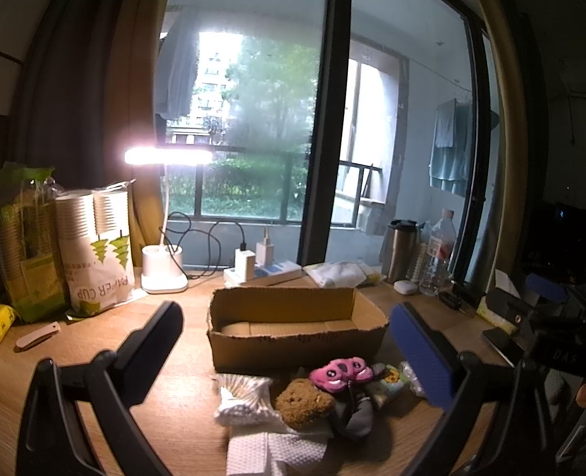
1. closer to camera: point x=219, y=52 or point x=388, y=419? Tell me briefly.
Point x=388, y=419.
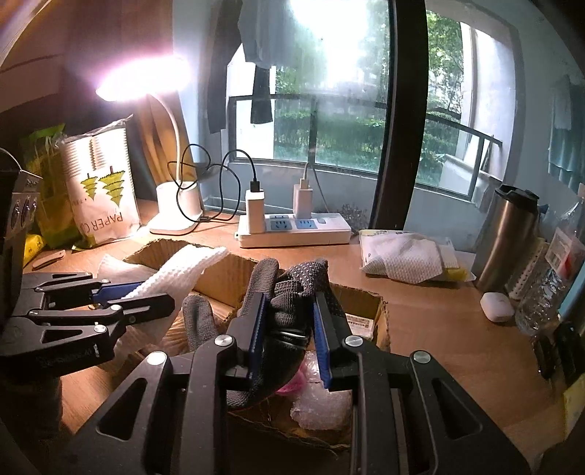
2. closer to camera: point x=328, y=46 or point x=234, y=122? Tell me briefly.
Point x=328, y=46.
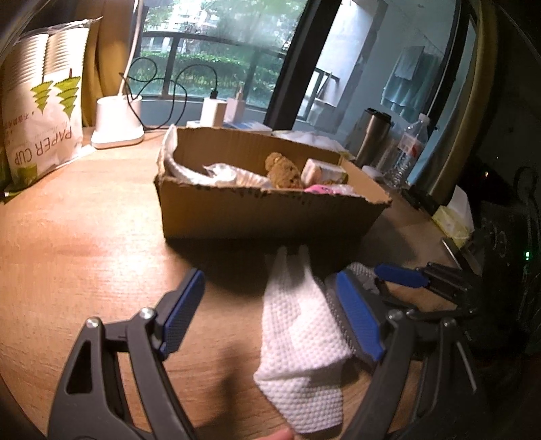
3. closer to camera: point x=410, y=67 or point x=257, y=317? Tell me briefly.
Point x=257, y=317.
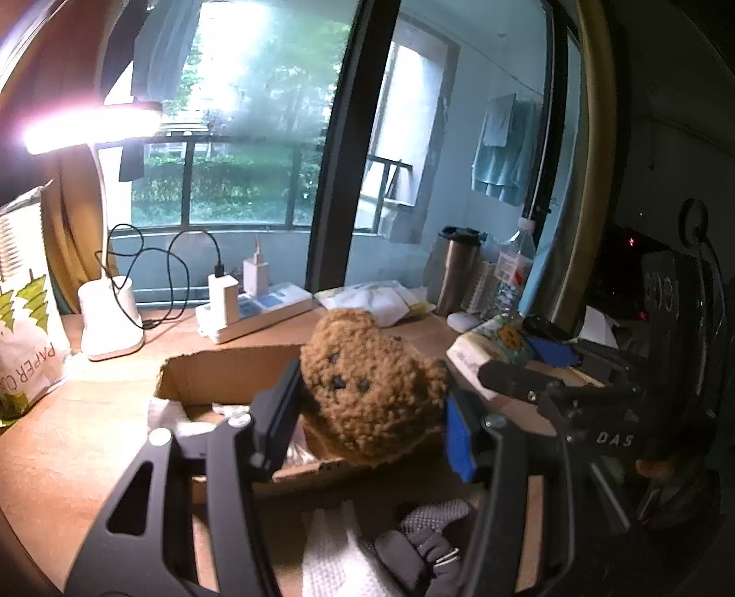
4. closer to camera: point x=401, y=403 or point x=222, y=313? Tell me briefly.
Point x=401, y=403.
